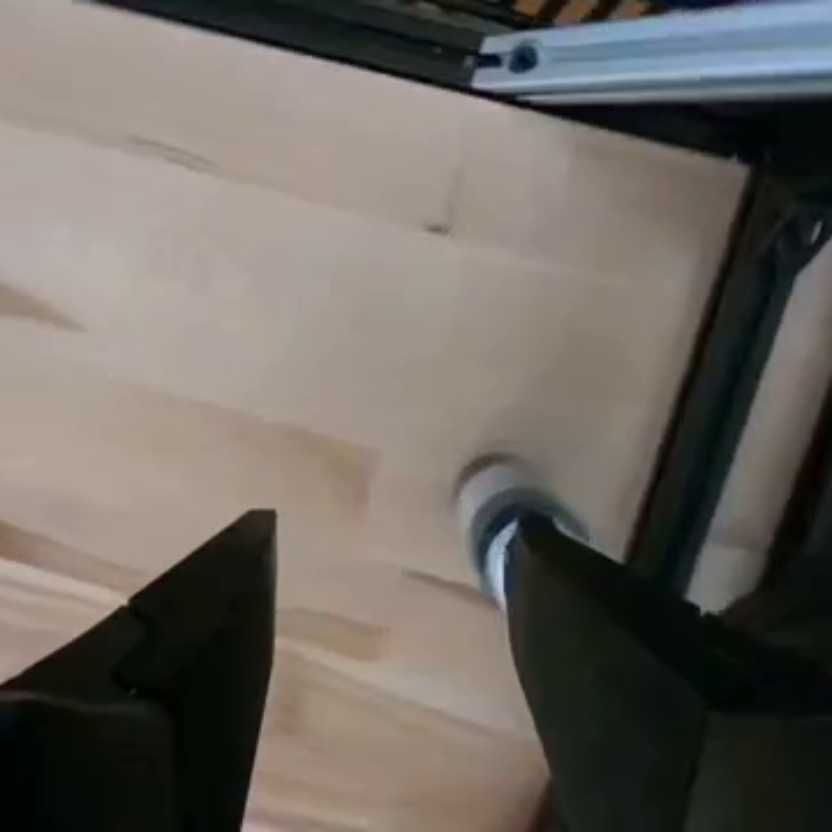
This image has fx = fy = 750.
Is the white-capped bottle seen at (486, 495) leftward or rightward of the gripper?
right

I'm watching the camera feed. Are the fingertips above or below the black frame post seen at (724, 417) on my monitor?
below

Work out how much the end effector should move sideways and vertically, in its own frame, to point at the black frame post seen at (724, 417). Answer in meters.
0.134m right, 0.037m down

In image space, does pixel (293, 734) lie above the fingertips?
no

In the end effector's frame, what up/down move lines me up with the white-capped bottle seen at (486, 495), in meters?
0.067m down

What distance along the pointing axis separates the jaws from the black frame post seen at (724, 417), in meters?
around 0.166m

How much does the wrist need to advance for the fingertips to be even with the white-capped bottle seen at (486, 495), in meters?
around 0.161m

